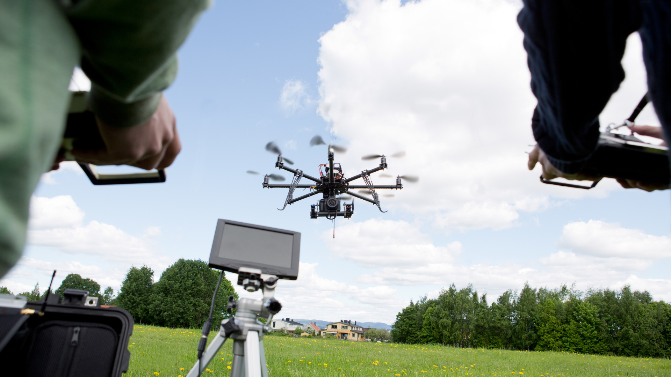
Q1. Check which is bigger: the monitor screen at pixel x=255, y=249 or the drone at pixel x=331, y=182. Tell me briefly.
A1. The drone wins.

Q2. Depth reading at the monitor screen at pixel x=255, y=249? Tell me briefly.
A2. I'd estimate 2.9ft.

Q3. Could you estimate how far the drone at pixel x=331, y=182 is from the camera? Tell me briefly.
A3. About 8.8ft from the camera.

